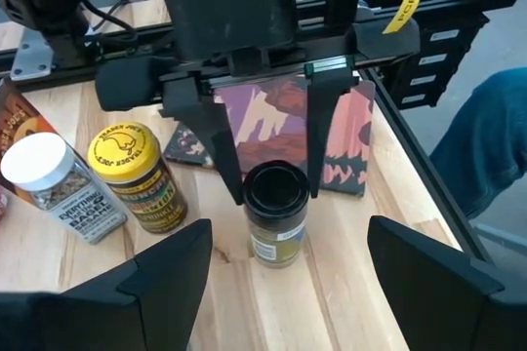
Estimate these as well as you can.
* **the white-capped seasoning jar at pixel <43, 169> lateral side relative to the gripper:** left
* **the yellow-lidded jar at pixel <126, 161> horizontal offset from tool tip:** 107 mm to the left
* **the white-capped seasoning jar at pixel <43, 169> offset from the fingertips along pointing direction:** 111 mm
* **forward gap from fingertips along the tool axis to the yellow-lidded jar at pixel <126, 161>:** 114 mm
